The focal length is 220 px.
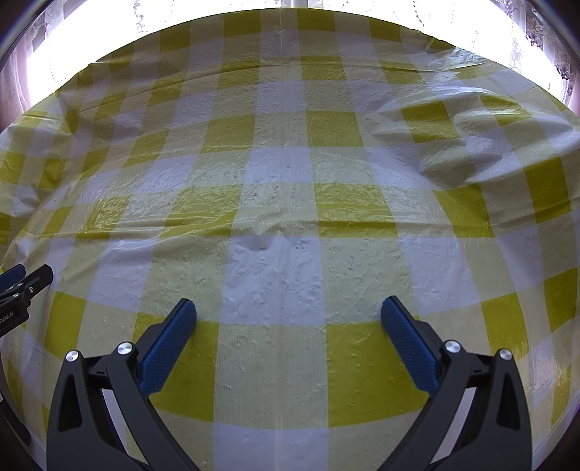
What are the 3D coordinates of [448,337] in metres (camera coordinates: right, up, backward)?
(0.095, -0.058, -0.099)

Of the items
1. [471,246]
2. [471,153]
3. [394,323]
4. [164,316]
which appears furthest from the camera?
[471,153]

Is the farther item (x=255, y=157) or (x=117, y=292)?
(x=255, y=157)

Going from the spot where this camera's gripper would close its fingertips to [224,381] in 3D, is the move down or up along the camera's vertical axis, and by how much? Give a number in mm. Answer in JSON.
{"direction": "down", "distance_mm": 34}

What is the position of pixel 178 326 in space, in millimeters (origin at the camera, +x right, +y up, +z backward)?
(-51, -40, -88)

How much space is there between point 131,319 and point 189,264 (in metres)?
0.054

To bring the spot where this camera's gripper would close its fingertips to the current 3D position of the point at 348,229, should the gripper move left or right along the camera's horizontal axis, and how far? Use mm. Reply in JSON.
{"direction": "right", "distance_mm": 39}

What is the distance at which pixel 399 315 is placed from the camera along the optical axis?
0.089 metres

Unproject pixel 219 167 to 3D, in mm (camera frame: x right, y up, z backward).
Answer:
(-65, 66, -191)

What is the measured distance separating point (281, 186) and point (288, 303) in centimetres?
9.4

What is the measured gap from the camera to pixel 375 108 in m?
0.217

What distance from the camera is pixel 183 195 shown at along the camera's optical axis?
17.1 cm

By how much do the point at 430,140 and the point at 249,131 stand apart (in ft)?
0.637

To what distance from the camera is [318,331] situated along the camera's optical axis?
0.108 meters

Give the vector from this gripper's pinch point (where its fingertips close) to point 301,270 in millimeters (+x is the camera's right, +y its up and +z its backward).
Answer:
(6, 19, 0)

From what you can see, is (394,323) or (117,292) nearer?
(394,323)

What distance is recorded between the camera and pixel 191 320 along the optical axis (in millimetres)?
104

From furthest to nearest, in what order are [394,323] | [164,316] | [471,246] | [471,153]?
[471,153] > [471,246] > [164,316] > [394,323]

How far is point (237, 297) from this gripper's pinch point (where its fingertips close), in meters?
0.032

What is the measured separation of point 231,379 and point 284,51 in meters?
0.366

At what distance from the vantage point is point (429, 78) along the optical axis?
0.202 meters

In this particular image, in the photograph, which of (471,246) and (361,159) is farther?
(361,159)

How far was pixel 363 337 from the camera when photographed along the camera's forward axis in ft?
0.345

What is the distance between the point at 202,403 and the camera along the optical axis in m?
0.084

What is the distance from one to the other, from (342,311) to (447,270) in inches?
3.29

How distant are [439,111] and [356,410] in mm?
287

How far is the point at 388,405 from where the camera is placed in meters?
0.081
